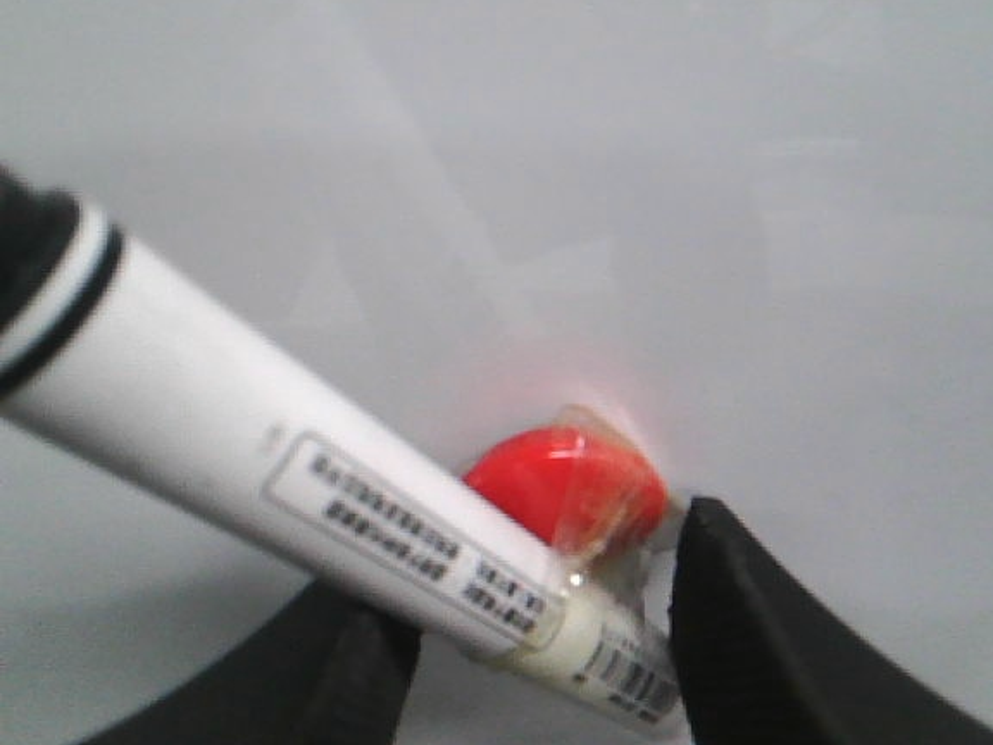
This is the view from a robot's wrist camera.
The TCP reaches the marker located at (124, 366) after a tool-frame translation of 1.0 in left, 2.0 in up and 1.9 in back.
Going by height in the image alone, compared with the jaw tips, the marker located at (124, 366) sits higher.
